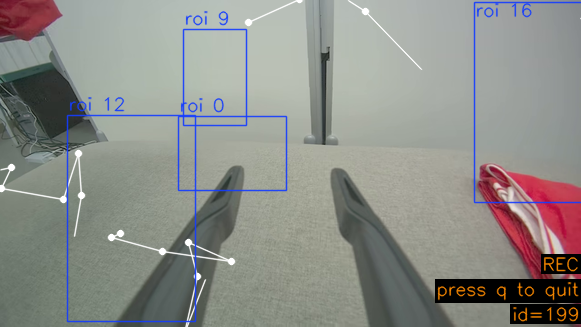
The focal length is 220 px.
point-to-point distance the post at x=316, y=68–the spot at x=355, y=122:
19.3 cm
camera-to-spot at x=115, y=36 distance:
70.9 cm
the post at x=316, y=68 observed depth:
61.0 cm
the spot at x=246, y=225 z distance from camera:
25.5 cm
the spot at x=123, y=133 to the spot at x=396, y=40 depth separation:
42.4 cm
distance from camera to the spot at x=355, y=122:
65.9 cm
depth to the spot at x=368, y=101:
61.6 cm
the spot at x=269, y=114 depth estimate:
71.4 cm
